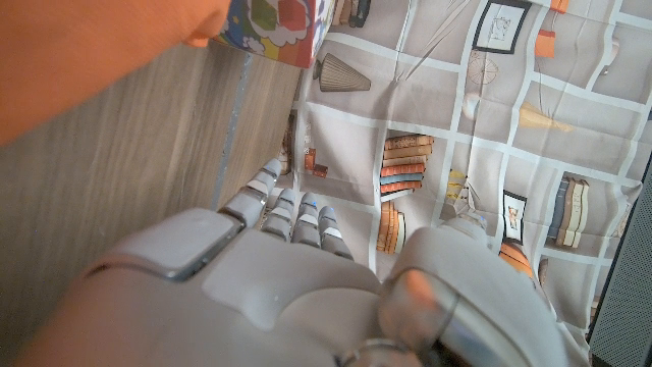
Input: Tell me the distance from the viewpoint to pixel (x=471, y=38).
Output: about 20.6 inches
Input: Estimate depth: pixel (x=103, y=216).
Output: about 5.3 inches
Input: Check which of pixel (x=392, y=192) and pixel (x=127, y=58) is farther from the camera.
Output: pixel (x=392, y=192)
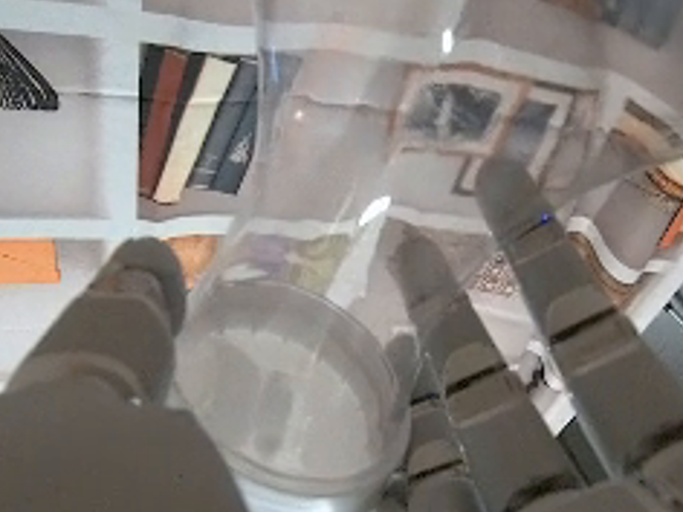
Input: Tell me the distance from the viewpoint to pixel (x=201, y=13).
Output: about 16.3 inches
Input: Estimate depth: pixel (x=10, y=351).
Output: about 20.9 inches
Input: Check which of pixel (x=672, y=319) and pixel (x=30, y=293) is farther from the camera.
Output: pixel (x=672, y=319)
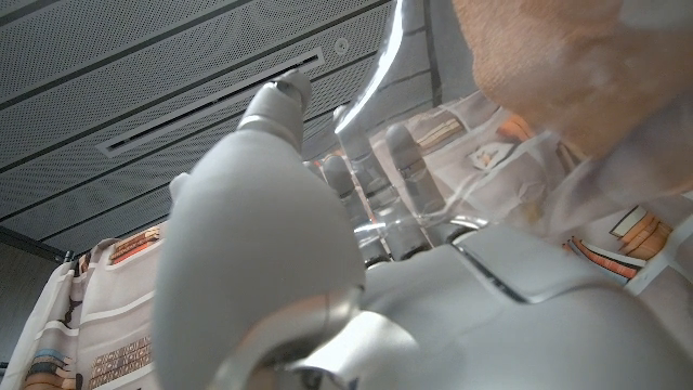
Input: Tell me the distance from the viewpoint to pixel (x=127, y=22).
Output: about 37.8 inches
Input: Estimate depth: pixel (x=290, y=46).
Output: about 46.5 inches
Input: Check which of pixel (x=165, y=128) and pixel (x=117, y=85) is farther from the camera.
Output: pixel (x=165, y=128)
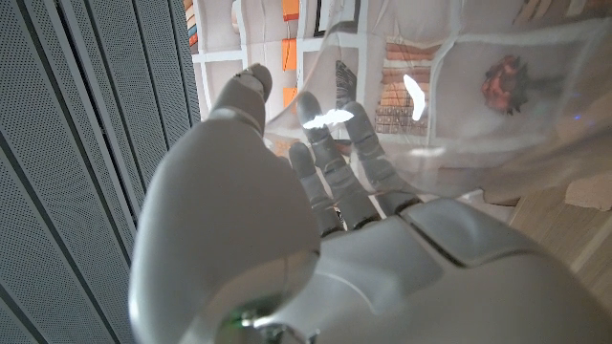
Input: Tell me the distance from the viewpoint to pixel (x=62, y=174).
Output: about 37.3 inches
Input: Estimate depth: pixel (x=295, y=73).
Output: about 20.3 inches
